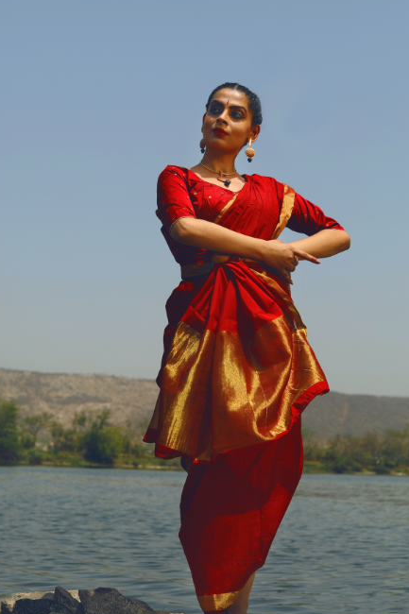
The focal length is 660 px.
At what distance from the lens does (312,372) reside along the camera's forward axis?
3396mm

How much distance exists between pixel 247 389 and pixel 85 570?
5.80m

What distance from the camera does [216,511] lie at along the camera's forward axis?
3.29m

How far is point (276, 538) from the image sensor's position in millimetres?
13136

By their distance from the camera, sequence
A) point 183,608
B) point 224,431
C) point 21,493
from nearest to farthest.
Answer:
point 224,431, point 183,608, point 21,493

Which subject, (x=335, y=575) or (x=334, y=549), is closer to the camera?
(x=335, y=575)

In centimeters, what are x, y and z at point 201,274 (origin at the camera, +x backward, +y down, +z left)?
(-361, -18, 2)

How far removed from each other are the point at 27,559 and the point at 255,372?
22.8ft

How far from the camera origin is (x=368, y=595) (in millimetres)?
6553

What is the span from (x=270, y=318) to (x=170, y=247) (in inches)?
28.2

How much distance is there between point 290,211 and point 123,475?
61.5 metres

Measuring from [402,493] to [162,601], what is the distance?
40355mm

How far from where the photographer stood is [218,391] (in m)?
3.20

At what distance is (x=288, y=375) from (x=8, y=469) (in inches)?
2521

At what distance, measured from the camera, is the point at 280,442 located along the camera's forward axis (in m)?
3.40

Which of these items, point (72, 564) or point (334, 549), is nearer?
point (72, 564)

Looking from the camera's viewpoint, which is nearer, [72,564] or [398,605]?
[398,605]

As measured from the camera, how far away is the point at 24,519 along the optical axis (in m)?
15.9

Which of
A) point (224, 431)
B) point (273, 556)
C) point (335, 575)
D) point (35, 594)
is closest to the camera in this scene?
point (224, 431)

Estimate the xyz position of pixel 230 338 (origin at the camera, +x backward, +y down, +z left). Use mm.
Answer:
(-3331, 160, -134)

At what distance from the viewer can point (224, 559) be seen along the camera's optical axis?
3.22 m

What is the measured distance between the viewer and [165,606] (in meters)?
5.72

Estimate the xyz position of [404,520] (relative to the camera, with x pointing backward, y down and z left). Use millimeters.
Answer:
(-19646, 6332, -5929)
